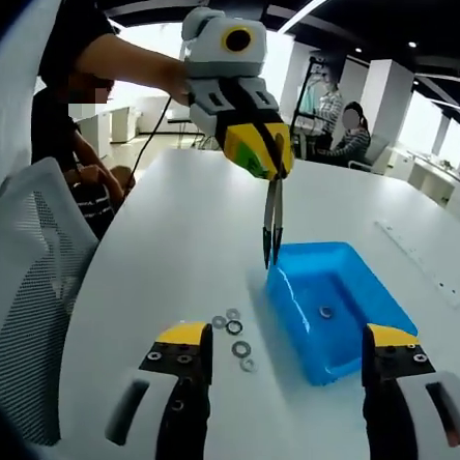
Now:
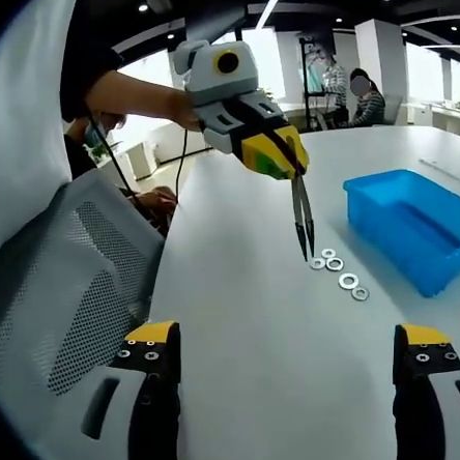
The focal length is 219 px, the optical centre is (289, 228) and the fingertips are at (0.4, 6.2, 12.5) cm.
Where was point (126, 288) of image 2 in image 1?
[58, 283]
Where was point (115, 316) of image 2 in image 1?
[49, 312]
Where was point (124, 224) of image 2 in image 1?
[65, 218]
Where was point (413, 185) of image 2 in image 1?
[348, 261]
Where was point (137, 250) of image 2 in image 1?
[72, 245]
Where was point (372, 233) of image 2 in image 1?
[281, 306]
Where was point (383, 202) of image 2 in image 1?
[310, 272]
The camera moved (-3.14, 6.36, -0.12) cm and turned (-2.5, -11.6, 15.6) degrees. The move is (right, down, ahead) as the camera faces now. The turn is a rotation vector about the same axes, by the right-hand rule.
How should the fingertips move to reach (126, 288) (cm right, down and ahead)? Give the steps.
Match in image 1: (58, 283)
Lens distortion: too large to triangulate
Depth ≈ 20.1 cm
Right of the camera ≈ -19.3 cm
Down from the camera ≈ 7.2 cm
From the fingertips = (right, down, depth) − fingertips = (-19.3, 7.2, 20.1) − (0.4, 6.2, 12.5) = (-19.7, 1.0, 7.6) cm
Would closing now pinch that exact spot? no
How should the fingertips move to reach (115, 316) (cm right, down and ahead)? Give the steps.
Match in image 1: (49, 312)
Lens distortion: too large to triangulate
Depth ≈ 16.5 cm
Right of the camera ≈ -18.6 cm
Down from the camera ≈ 9.5 cm
From the fingertips = (right, down, depth) − fingertips = (-18.6, 9.5, 16.5) − (0.4, 6.2, 12.5) = (-19.0, 3.3, 4.0) cm
Would closing now pinch that exact spot? no
